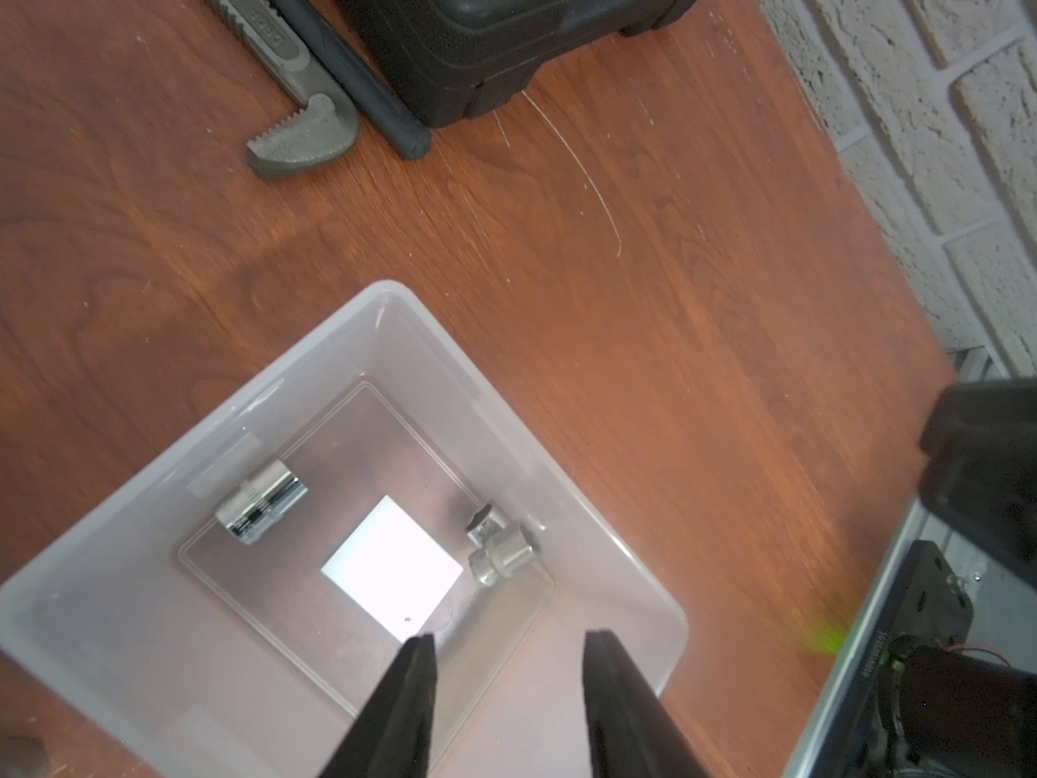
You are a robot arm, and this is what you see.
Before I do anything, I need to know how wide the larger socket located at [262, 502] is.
0.016 m.
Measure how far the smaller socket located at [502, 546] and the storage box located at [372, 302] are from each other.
0.110 m.
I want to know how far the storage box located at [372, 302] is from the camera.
0.123 m.
